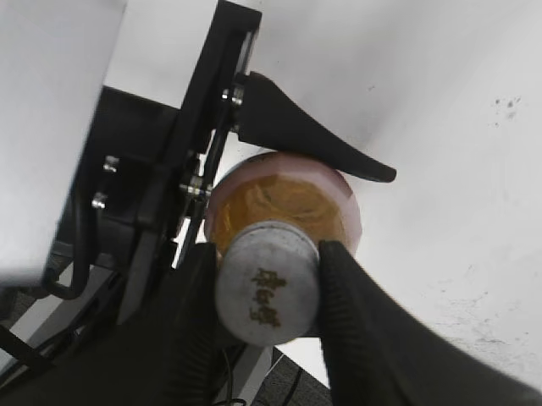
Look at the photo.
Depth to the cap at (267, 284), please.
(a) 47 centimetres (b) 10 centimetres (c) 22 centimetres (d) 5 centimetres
b
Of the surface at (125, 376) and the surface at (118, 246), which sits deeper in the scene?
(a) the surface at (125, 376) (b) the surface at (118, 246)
b
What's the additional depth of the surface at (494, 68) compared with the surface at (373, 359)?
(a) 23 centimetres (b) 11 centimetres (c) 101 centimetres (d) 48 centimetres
a
